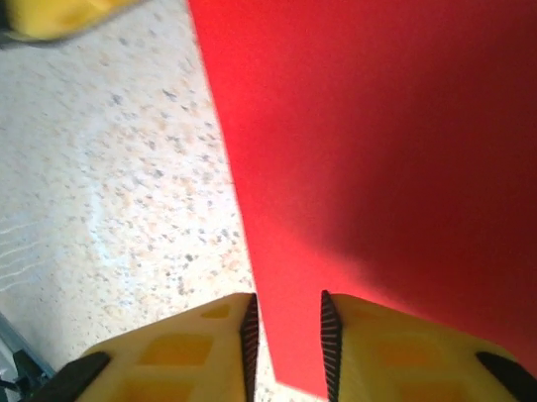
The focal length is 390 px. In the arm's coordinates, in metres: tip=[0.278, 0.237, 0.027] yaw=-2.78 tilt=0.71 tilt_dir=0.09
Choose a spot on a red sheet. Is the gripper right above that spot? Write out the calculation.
Red sheet: pixel (405, 74)
Spot straight below the gripper: (340, 273)
Gap right in the image ~ 0.016 m
Gap up in the image ~ 0.055 m
Image right, in the arm's axes = (cos(yaw), sin(yaw)) = (cos(-2.78), sin(-2.78)) = (-0.935, -0.354)
Image up, in the arm's axes = (-sin(yaw), cos(yaw)) = (0.354, -0.935)
Move = gap right * image right + gap up * image up = 0.016 * (-0.935, -0.354) + 0.055 * (0.354, -0.935) = (0.005, -0.057) m
Goal = tip + move = (0.278, 0.237) + (0.005, -0.057) = (0.283, 0.180) m
Distance to move = sqrt(0.005**2 + (-0.057)**2) = 0.057 m
Lined up (within 0.02 m)? 0.057 >= 0.02, so no
